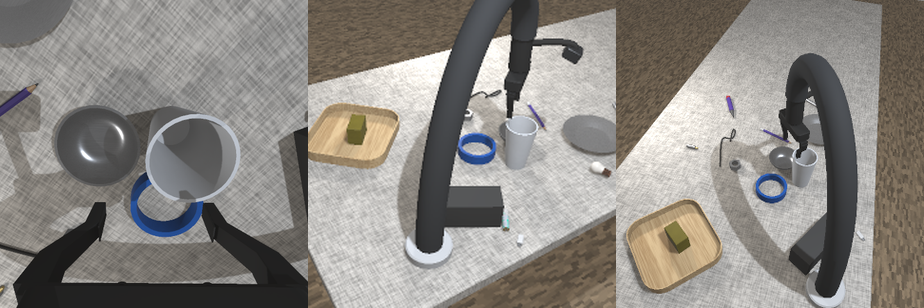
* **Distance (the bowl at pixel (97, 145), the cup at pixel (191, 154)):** 11.2 cm
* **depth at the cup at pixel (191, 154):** 24.6 cm
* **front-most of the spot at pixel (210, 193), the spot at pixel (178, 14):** the spot at pixel (210, 193)
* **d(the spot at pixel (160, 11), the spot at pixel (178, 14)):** 1.9 cm
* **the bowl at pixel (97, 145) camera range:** 27.5 cm
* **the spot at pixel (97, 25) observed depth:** 23.5 cm
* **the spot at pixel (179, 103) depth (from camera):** 27.0 cm
